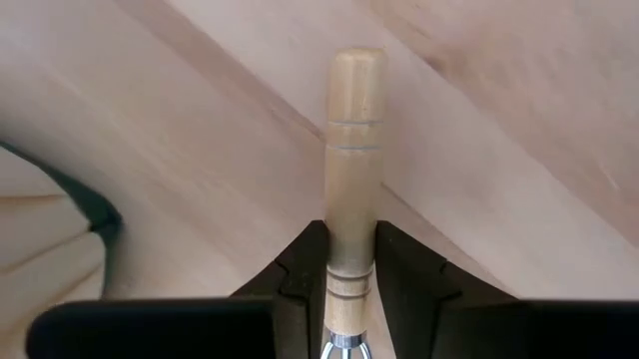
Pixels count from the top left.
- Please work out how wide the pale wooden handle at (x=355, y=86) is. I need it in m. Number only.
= 0.016
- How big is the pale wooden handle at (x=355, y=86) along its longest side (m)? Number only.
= 0.089
